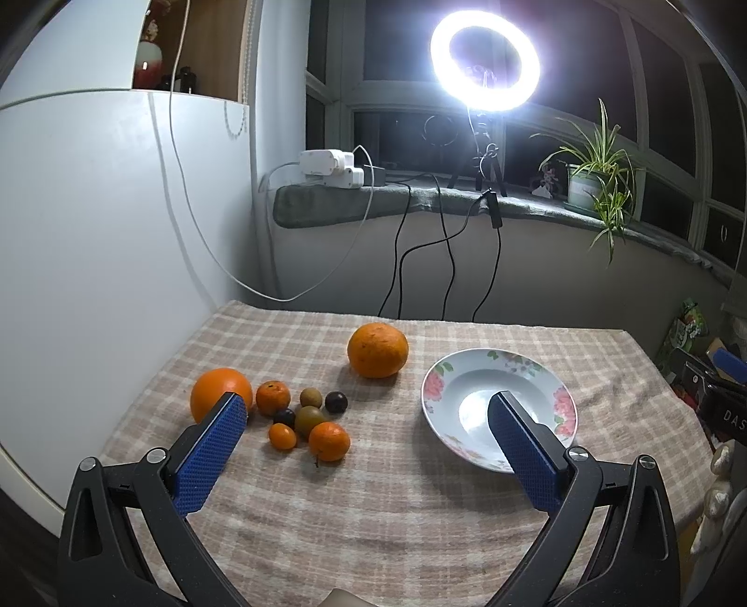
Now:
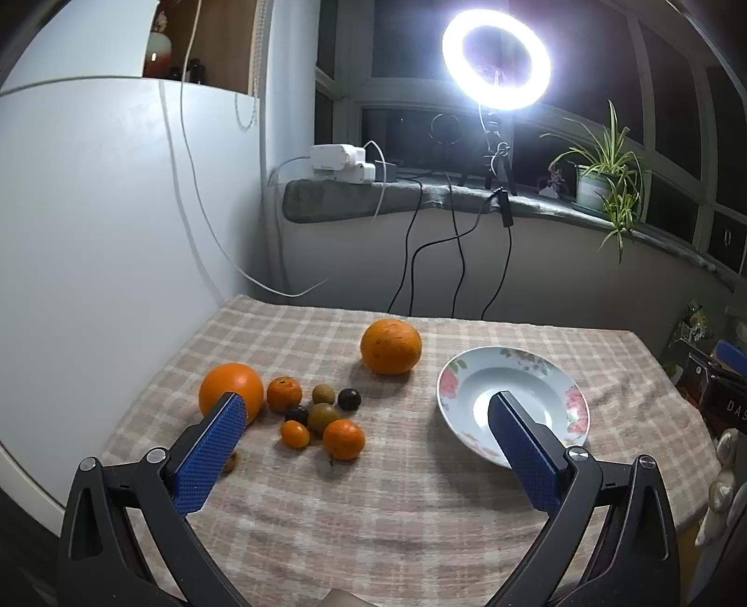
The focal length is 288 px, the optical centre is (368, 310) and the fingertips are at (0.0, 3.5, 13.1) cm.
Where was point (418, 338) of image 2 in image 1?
[404, 341]
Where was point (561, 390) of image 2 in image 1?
[549, 392]
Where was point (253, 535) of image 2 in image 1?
[241, 534]
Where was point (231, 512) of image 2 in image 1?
[221, 512]
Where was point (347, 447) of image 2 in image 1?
[332, 449]
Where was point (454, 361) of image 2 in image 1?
[440, 364]
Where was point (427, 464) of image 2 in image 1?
[411, 466]
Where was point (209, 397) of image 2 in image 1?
[200, 401]
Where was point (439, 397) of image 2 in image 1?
[423, 400]
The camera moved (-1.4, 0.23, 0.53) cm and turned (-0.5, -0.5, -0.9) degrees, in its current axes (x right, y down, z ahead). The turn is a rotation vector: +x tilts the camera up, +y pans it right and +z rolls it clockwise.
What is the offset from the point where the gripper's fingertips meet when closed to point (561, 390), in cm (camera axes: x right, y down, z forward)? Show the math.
Same point in image 1: (549, 392)
Lens distortion: too large to triangulate
Depth by eye ~ 26.8 cm
Right of the camera ~ 22.4 cm
Down from the camera ~ 9.2 cm
From the fingertips = (right, down, depth) - fingertips = (22.4, 9.2, 26.8) - (0.0, 3.5, 13.1) = (22.4, 5.7, 13.7) cm
Would the fingertips close on that exact spot? no
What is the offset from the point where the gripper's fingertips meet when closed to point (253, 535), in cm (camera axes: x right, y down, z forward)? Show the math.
Same point in image 1: (241, 534)
Lens distortion: too large to triangulate
Depth by eye ~ 15.6 cm
Right of the camera ~ -8.7 cm
Down from the camera ~ 17.2 cm
From the fingertips = (right, down, depth) - fingertips = (-8.7, 17.2, 15.6) - (0.0, 3.5, 13.1) = (-8.7, 13.7, 2.5) cm
Would the fingertips close on that exact spot? no
